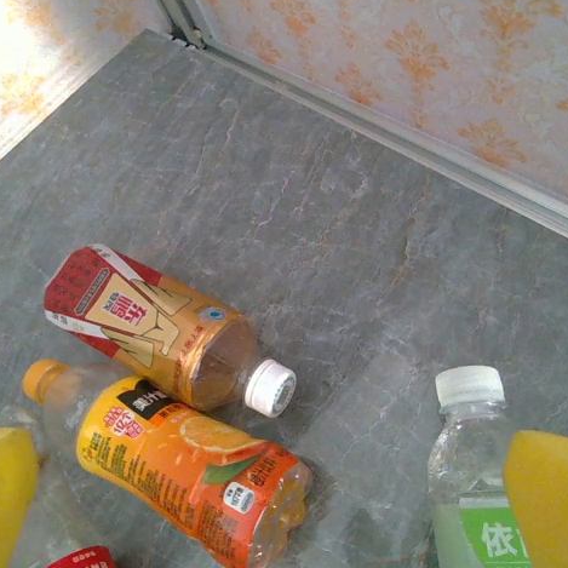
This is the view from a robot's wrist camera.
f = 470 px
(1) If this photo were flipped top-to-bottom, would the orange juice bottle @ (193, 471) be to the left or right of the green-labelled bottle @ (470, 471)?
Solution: left
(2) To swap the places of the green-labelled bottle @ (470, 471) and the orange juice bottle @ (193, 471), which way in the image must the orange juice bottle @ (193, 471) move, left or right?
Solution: right
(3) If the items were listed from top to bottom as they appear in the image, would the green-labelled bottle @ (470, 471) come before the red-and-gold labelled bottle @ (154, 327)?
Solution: no
